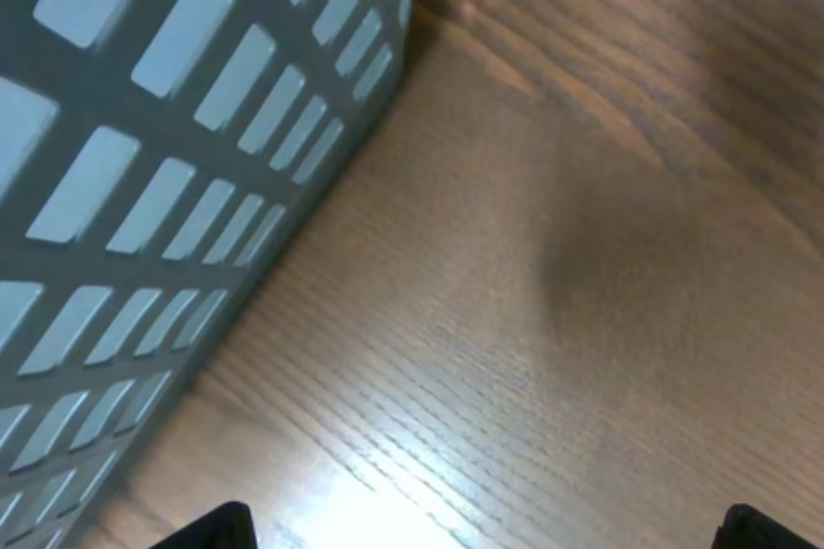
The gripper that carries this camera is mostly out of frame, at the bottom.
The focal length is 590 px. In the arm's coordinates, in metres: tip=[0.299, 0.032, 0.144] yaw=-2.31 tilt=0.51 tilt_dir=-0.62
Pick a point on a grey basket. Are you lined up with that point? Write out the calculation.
Grey basket: at (75, 217)
Spot straight below the gripper: (501, 426)
Error right in the picture ≈ -0.084 m
Error up in the picture ≈ 0.058 m
Picture right, in the arm's axes = (cos(yaw), sin(yaw)) = (cos(-2.31), sin(-2.31)) = (-0.674, -0.739)
Picture up, in the arm's axes = (-sin(yaw), cos(yaw)) = (0.739, -0.674)
Move = error right * picture right + error up * picture up = -0.084 * (-0.674, -0.739) + 0.058 * (0.739, -0.674) = (0.099, 0.023) m
Goal = tip + move = (0.299, 0.032) + (0.099, 0.023) = (0.398, 0.055) m
Length of the move = sqrt(0.099^2 + 0.023^2) = 0.102 m
Lined up (within 0.02 m)? 0.102 >= 0.02, so no
